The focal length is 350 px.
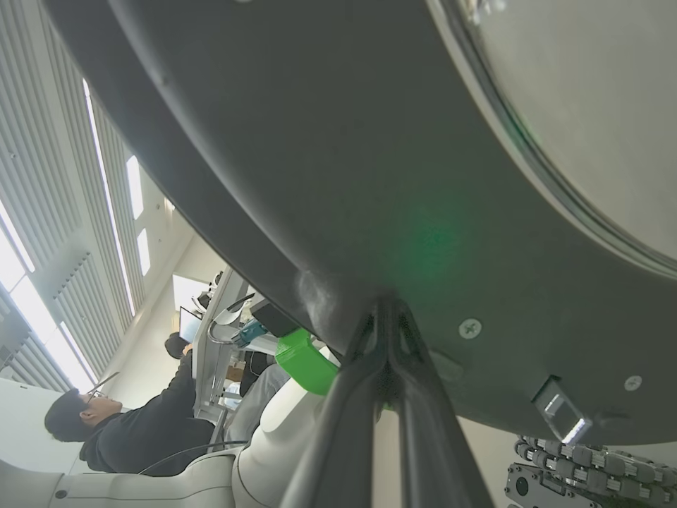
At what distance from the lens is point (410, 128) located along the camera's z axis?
10.2cm

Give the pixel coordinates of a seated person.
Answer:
[123, 430]

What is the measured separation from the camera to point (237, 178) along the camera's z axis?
10.5cm

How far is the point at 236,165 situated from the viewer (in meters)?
0.104

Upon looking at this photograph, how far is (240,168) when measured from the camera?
0.104 m

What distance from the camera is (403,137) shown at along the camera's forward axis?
103 mm
